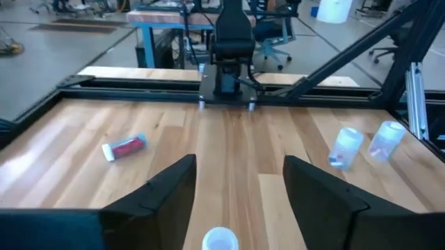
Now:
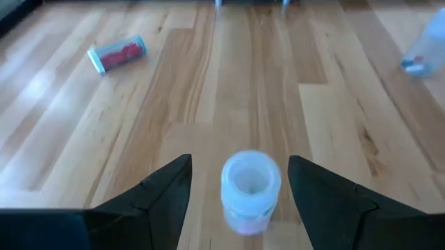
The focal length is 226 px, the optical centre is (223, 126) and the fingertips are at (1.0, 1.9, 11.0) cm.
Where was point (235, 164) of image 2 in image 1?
[211, 235]
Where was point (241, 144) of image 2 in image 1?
[216, 222]
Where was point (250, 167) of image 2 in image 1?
[220, 238]
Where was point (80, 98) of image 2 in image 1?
[92, 182]
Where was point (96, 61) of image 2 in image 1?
[109, 152]
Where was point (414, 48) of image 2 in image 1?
[334, 150]
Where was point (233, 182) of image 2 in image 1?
[209, 248]
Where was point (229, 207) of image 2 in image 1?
out of view
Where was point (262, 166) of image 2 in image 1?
[227, 238]
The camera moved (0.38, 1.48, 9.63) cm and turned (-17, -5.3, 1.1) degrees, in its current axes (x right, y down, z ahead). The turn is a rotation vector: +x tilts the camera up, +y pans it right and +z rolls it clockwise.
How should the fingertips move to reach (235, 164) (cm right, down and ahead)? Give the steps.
Same point in image 1: (211, 235)
Lens distortion: small
With the camera's turn undone = (211, 235) rotated by (17, 5.3, -1.1) degrees = (234, 161)
Shift in y = 161 - 164 = -3 px, too small to triangulate
Depth by eye ≈ 12.1 cm
Right of the camera = (x - centre x) * depth / focal length = (235 - 223) * 12.1 / 226 = 0.6 cm
Down from the camera = (y - centre y) * depth / focal length = (164 - 126) * 12.1 / 226 = 2.0 cm
From the fingertips = (right, down, depth) - fingertips = (0.6, 2.0, 12.1) - (1.0, 1.9, 11.0) = (-0.4, 0.1, 1.1) cm
Between the fingers? maybe
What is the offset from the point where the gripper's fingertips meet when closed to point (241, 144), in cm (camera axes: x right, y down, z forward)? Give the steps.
Same point in image 1: (216, 222)
Lens distortion: small
With the camera's turn undone = (216, 222) rotated by (17, 5.3, -1.1) degrees = (238, 150)
Shift in y = 150 - 144 = 6 px, too small to triangulate
Depth by eye ≈ 20.1 cm
Right of the camera = (x - centre x) * depth / focal length = (241 - 223) * 20.1 / 226 = 1.6 cm
Down from the camera = (y - centre y) * depth / focal length = (144 - 126) * 20.1 / 226 = 1.6 cm
From the fingertips = (right, down, depth) - fingertips = (1.6, 1.6, 20.1) - (1.0, 1.9, 11.0) = (0.6, -0.3, 9.1) cm
Between the fingers? no
